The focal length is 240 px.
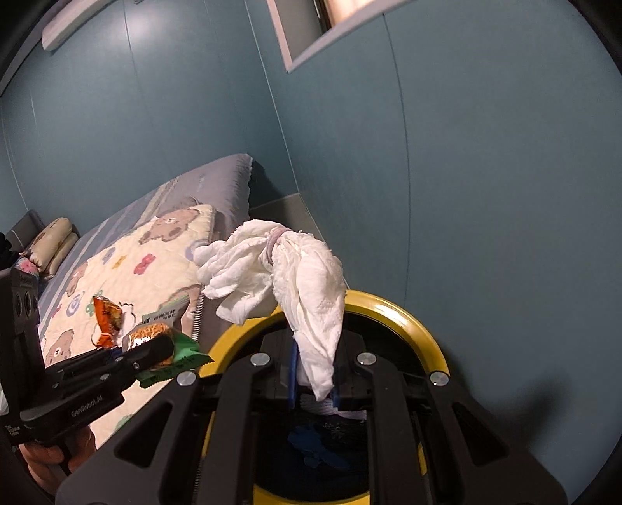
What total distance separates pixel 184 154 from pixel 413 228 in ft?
5.528

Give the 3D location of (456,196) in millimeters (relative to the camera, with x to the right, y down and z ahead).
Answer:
(142, -55, 201)

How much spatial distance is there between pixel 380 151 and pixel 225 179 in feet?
3.000

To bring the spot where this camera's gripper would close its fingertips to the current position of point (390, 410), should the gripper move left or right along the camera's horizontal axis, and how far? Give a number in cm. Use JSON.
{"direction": "right", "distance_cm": 2.1}

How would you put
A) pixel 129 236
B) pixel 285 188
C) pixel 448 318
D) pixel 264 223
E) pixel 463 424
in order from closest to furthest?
pixel 463 424 → pixel 264 223 → pixel 448 318 → pixel 129 236 → pixel 285 188

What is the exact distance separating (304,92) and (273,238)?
0.658 meters

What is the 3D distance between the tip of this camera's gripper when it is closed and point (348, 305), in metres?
0.165

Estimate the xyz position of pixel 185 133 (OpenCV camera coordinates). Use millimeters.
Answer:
(-892, -833, 1353)

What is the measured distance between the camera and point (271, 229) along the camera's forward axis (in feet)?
0.448

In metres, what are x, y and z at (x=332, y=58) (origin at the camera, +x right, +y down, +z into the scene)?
(0.036, -0.352, 0.326)

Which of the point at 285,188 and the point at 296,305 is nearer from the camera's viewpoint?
the point at 296,305

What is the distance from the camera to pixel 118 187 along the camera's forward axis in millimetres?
1384

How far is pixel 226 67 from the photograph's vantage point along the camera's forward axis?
1.155m

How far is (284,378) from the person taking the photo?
7.4cm

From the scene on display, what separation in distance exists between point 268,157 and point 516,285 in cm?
171.8

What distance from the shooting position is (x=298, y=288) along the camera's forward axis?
104 mm

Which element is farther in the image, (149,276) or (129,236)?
(129,236)

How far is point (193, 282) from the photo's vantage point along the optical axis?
433 millimetres

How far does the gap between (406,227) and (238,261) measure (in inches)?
10.85

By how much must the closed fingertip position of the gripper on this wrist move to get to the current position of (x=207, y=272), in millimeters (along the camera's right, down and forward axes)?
(-70, -23, 17)

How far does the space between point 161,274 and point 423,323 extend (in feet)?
1.802

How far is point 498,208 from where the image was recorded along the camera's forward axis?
148mm

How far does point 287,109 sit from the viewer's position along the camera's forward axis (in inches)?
39.93

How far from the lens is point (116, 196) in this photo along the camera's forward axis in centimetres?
142.1

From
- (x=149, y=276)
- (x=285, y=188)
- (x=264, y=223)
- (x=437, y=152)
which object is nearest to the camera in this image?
(x=264, y=223)

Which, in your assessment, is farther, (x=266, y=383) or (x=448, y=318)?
(x=448, y=318)

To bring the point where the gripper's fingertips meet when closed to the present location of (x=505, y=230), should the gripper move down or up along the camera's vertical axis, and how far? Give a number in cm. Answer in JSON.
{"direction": "up", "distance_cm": 5.4}
